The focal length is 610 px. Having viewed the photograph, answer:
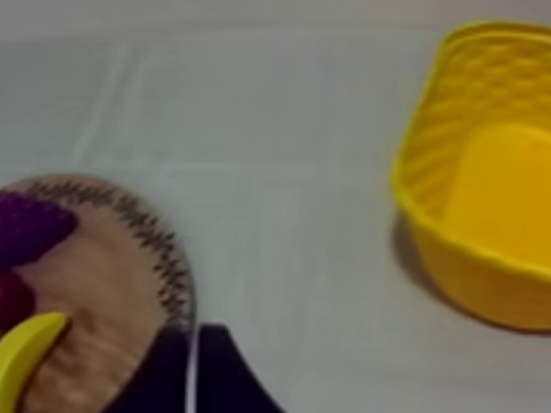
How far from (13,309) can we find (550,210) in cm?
43.8

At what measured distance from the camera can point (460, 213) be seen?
1.524 feet

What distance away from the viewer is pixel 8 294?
1.430ft

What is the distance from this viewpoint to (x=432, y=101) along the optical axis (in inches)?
16.77

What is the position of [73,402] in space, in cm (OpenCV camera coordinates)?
(-14.7, 14.5, 41.0)

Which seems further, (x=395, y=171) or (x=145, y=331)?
(x=145, y=331)

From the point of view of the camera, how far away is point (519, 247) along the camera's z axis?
17.36 inches

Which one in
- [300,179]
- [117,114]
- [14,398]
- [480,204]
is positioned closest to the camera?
[14,398]

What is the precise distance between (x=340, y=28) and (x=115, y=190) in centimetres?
29.1

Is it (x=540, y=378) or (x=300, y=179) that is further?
(x=300, y=179)

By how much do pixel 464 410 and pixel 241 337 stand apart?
0.167 m

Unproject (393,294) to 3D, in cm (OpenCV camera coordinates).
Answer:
(8.7, 6.3, 43.4)

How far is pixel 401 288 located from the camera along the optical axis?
43.5cm

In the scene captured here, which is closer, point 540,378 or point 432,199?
point 540,378

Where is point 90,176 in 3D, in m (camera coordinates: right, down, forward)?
(-0.170, -0.029, 0.540)

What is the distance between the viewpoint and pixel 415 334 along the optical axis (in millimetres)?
413

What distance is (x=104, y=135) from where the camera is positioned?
1.867ft

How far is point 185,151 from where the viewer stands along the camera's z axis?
1.774 feet

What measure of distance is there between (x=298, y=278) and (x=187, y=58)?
0.290 meters

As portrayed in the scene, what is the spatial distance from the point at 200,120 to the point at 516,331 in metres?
0.335

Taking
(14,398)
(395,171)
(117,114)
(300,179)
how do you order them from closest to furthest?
(395,171), (14,398), (300,179), (117,114)

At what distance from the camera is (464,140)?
19.42 inches

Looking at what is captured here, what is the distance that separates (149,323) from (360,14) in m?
0.380
